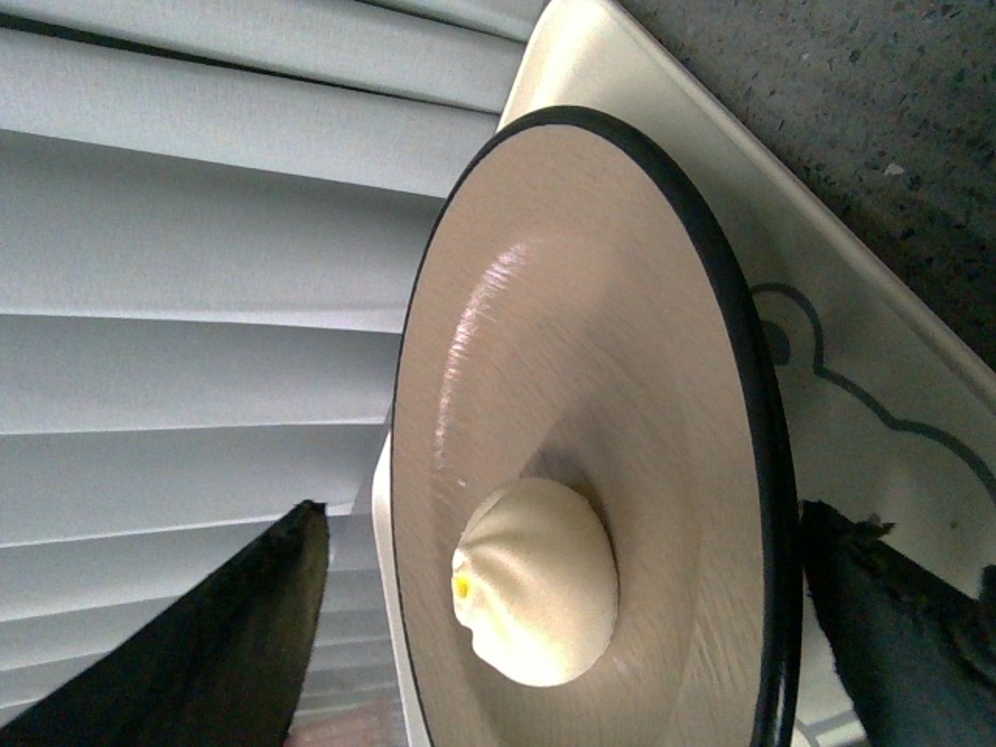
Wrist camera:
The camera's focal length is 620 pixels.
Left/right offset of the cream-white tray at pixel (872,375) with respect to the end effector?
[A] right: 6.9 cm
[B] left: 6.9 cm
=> [A]
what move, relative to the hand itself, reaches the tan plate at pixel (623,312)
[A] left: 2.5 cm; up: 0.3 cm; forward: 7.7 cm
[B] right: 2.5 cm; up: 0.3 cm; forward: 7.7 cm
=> [B]
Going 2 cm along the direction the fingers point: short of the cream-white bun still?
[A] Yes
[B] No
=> [A]
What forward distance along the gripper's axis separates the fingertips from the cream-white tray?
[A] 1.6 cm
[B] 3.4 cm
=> [B]
